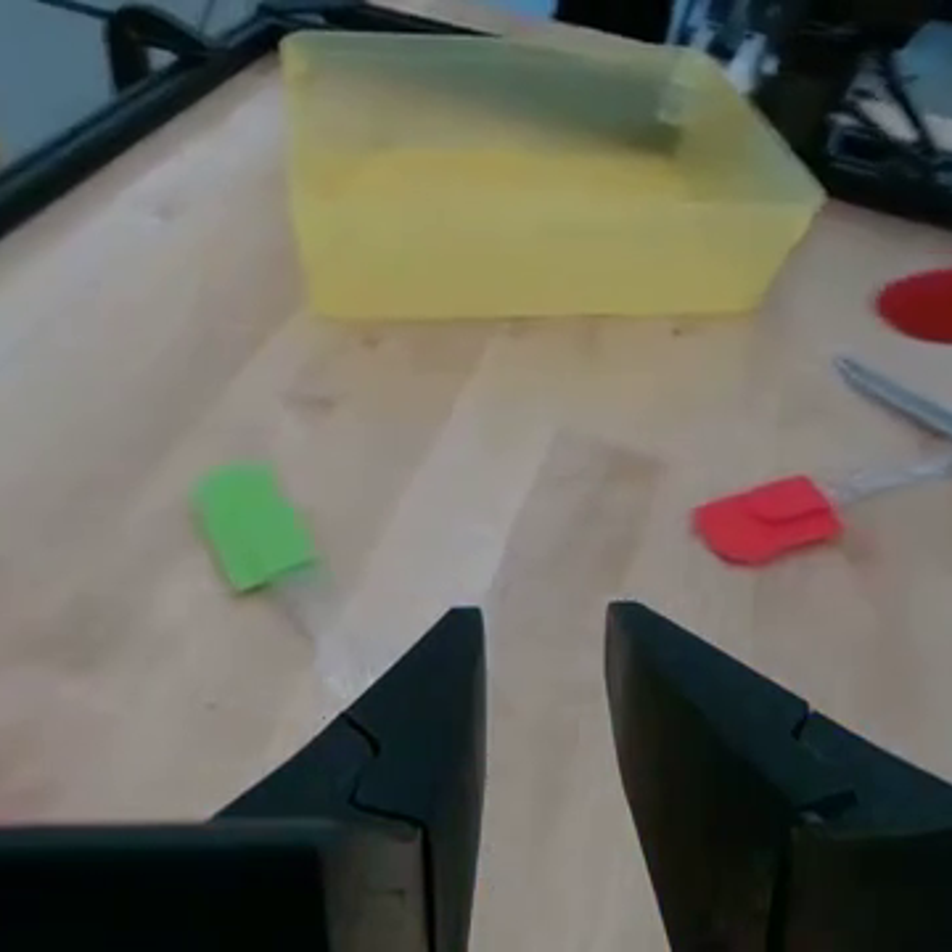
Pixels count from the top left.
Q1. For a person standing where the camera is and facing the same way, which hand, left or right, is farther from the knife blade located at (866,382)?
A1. Left

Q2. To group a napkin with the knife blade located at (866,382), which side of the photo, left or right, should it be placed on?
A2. Right

